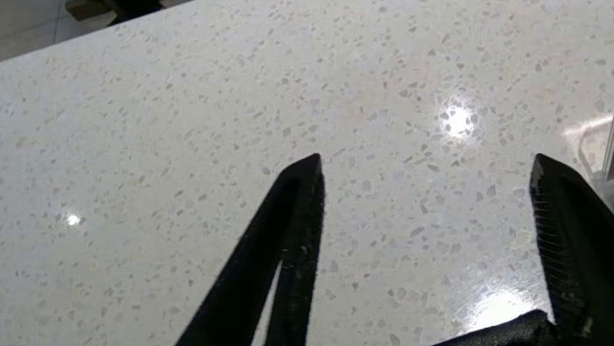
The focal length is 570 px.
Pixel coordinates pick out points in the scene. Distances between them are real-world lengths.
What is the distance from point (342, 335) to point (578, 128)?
121 millimetres

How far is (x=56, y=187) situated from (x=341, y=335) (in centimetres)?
16.6

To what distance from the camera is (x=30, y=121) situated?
1.051ft

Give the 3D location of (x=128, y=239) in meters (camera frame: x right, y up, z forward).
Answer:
(-0.078, -0.030, 0.261)

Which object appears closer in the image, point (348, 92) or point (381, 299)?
point (381, 299)

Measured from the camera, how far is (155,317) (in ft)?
0.780

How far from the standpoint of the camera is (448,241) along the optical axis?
20.8 cm

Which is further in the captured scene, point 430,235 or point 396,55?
point 396,55

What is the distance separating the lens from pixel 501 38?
242mm

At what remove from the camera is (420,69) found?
249mm

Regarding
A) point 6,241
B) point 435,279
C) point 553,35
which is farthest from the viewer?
point 6,241

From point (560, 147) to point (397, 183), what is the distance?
6.5cm

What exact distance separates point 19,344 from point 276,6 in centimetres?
19.7

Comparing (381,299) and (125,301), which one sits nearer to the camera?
(381,299)

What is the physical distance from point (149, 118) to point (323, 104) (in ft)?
0.297

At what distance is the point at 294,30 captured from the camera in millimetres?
286

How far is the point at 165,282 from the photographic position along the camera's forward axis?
24.4cm

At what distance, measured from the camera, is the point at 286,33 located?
287 mm

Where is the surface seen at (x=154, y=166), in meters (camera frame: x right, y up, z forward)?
(-0.070, 0.003, 0.276)

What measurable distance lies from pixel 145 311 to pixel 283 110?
0.345 ft

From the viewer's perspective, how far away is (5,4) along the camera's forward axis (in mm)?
1875

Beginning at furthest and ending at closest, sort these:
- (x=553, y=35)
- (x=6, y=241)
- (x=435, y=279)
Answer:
(x=6, y=241), (x=553, y=35), (x=435, y=279)

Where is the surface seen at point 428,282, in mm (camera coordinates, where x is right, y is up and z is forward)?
(45, -41, 204)
